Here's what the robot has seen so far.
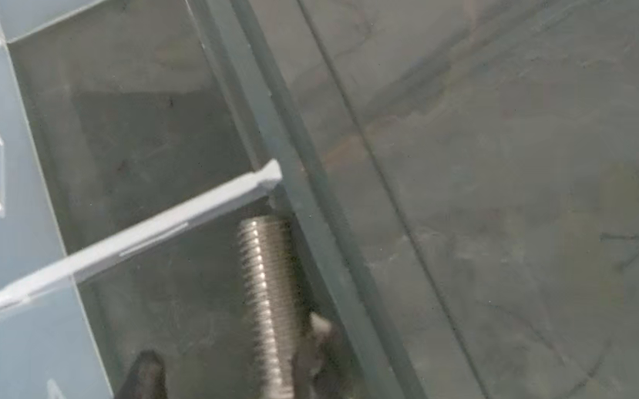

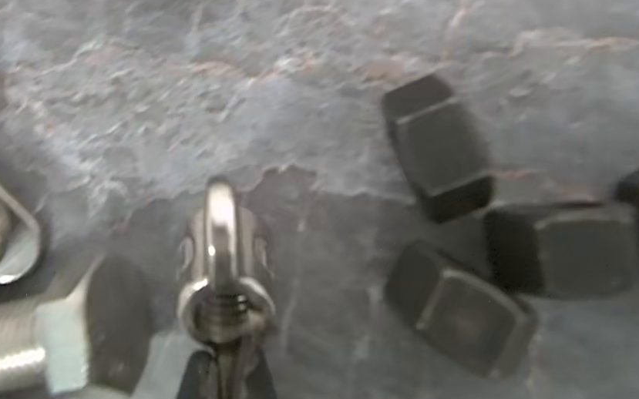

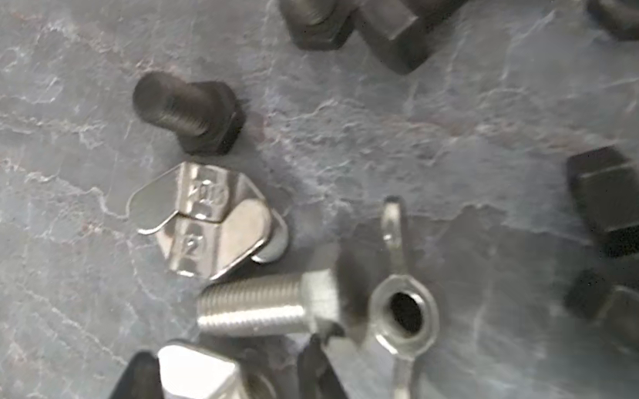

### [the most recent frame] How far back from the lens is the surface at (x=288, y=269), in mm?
around 177 millimetres

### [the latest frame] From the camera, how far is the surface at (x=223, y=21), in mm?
around 189 millimetres

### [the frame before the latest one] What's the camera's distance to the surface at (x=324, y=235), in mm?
around 112 millimetres

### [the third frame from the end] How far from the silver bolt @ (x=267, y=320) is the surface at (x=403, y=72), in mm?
around 78 millimetres

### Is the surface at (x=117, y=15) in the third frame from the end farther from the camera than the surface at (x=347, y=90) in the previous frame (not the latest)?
yes

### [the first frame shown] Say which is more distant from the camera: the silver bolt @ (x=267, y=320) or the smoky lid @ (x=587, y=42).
the smoky lid

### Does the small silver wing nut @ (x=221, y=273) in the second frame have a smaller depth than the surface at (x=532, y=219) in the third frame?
yes

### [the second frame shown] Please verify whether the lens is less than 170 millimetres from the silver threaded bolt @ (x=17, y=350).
yes

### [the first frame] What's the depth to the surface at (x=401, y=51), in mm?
around 161 millimetres

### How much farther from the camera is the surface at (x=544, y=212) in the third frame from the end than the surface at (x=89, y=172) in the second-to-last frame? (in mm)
50 millimetres

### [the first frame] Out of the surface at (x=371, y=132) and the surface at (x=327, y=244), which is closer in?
the surface at (x=327, y=244)

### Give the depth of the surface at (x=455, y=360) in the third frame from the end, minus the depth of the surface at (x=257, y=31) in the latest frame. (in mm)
-25 millimetres

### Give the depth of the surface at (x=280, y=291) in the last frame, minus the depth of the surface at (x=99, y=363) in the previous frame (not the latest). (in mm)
64 millimetres

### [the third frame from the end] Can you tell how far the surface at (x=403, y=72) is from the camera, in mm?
around 161 millimetres

